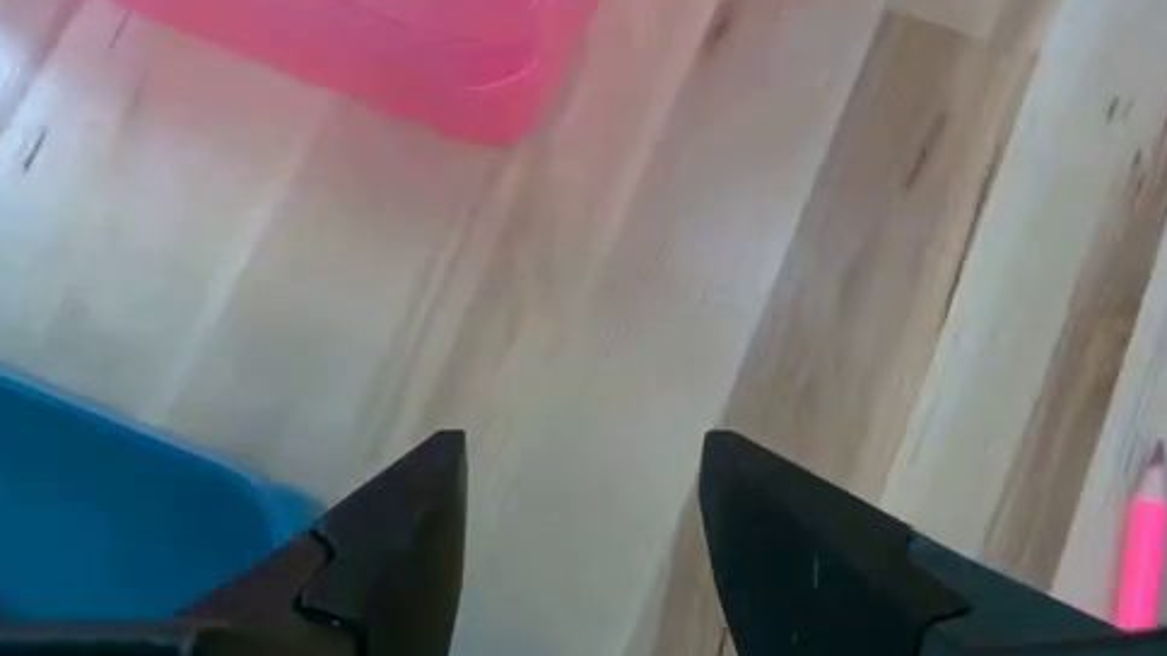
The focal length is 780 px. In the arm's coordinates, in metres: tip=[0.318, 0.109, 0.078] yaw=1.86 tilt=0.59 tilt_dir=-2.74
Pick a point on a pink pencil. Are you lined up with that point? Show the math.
Pink pencil: pixel (1144, 546)
Where the gripper would land: (593, 495)
Offset right in the picture ≈ 0.133 m
Offset up in the picture ≈ -0.012 m
Picture right, in the arm's axes = (cos(yaw), sin(yaw)) = (cos(1.86), sin(1.86)) = (-0.285, 0.958)
Picture up, in the arm's axes = (-sin(yaw), cos(yaw)) = (-0.958, -0.285)
Move = offset right · picture right + offset up · picture up = 0.133 · (-0.285, 0.958) + (-0.012) · (-0.958, -0.285) = (-0.026, 0.131) m
Target = tip + move = (0.318, 0.109) + (-0.026, 0.131) = (0.292, 0.240) m
Distance to move = √((-0.026)² + 0.131²) = 0.134 m
Lined up (within 0.02 m)? 0.134 ≥ 0.02, so no
